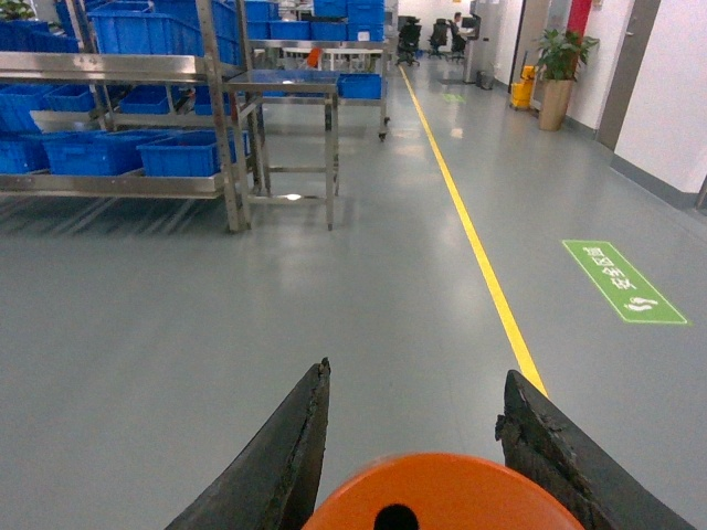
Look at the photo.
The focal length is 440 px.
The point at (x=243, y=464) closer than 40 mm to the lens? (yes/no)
no

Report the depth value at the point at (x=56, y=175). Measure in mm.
Looks like 2228 mm.

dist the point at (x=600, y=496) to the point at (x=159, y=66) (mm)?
That's roughly 2279 mm.

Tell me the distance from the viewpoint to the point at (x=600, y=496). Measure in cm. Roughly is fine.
I'd estimate 6 cm.

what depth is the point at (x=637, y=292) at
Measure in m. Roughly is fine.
Somewhere near 2.03 m.

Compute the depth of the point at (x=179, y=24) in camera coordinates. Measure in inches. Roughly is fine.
Estimated at 77 in.

